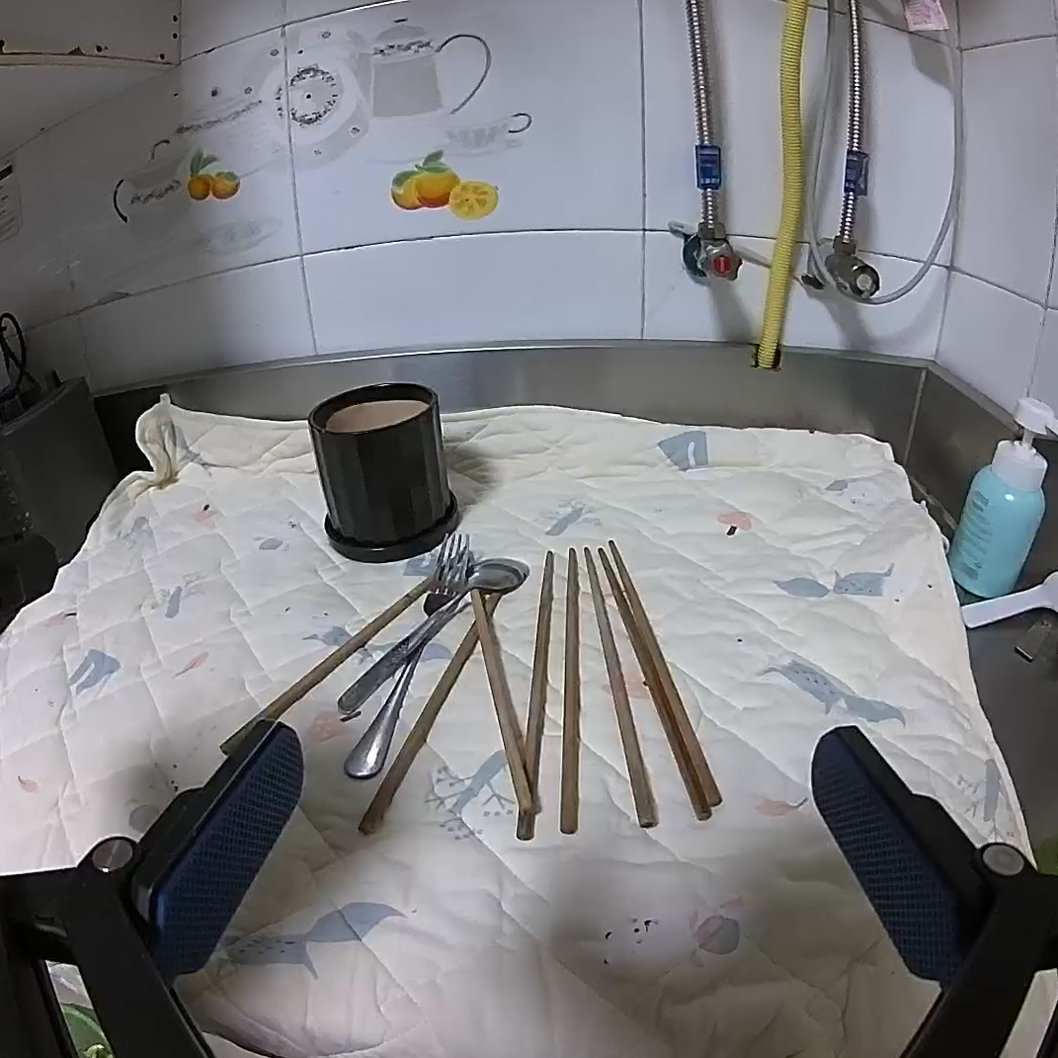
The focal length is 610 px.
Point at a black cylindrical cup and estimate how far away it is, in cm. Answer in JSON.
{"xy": [377, 437], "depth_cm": 40.9}
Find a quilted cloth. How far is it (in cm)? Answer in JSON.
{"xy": [690, 980], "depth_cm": 19.9}
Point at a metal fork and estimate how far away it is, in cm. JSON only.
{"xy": [453, 561], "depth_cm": 45.8}
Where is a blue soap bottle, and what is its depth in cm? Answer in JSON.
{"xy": [1003, 512], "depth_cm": 37.0}
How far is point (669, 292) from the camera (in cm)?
53.2
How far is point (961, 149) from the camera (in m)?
0.395
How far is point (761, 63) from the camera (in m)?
0.392
